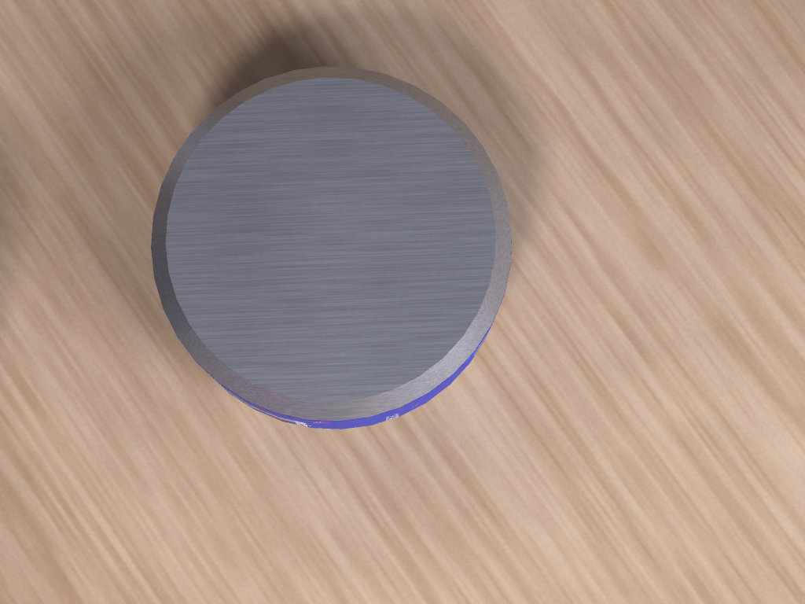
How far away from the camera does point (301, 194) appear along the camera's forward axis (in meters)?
0.365

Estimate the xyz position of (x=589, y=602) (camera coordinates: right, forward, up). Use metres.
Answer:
(0.046, 0.385, -0.074)

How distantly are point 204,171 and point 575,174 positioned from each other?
98 mm

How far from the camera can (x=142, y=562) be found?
1.266 ft

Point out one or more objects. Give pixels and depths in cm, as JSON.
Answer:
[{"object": "can", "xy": [332, 246], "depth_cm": 36.3}]

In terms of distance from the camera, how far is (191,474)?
389 millimetres

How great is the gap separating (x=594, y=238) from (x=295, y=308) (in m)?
0.085

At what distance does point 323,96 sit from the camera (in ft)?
1.209

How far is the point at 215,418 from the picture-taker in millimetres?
392

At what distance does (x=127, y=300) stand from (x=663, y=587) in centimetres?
15.2

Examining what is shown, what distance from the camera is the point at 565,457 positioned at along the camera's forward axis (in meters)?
0.391

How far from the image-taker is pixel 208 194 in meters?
0.365

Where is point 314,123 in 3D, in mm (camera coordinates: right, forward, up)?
(-21, 367, 42)

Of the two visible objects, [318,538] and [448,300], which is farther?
[318,538]

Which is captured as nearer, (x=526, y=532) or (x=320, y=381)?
(x=320, y=381)

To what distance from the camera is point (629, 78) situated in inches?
15.98

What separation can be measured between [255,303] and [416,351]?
0.039 meters
